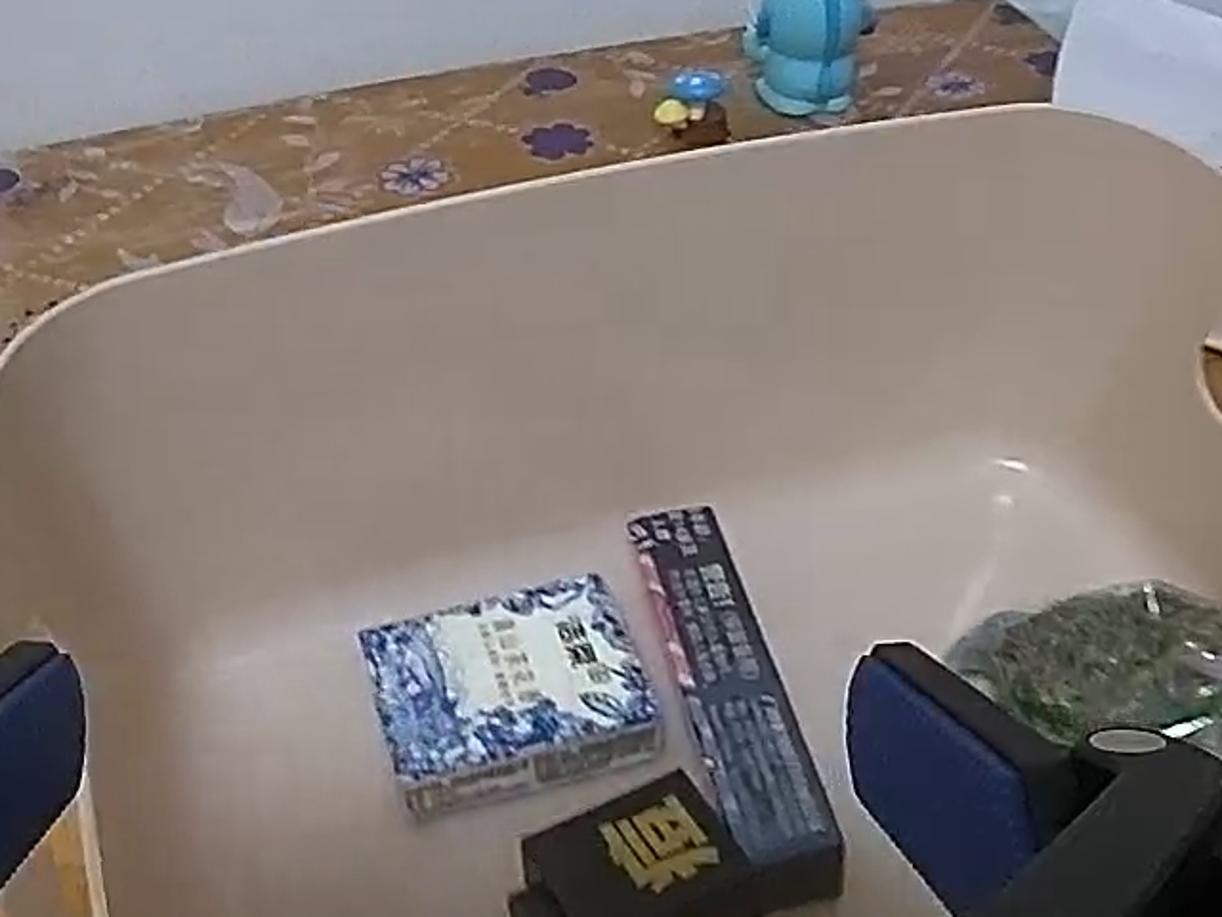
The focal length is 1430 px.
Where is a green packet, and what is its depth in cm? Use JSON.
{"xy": [1142, 661], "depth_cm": 27.6}
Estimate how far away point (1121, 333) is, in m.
0.36
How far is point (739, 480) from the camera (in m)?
0.39
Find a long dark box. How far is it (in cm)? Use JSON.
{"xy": [732, 681], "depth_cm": 32.7}
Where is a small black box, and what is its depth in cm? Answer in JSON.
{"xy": [646, 891], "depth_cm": 27.2}
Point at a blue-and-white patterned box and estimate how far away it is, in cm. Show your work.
Pixel: (506, 719)
Edges: (379, 726), (640, 661)
Apparent span = √((640 − 379)² + (726 − 661)²) = 269 px
True span ≈ 6.4 cm
Distance from the camera = focal length × true span / apparent span = 1430 × 6.4 / 269 = 34.0 cm
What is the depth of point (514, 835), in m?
0.32
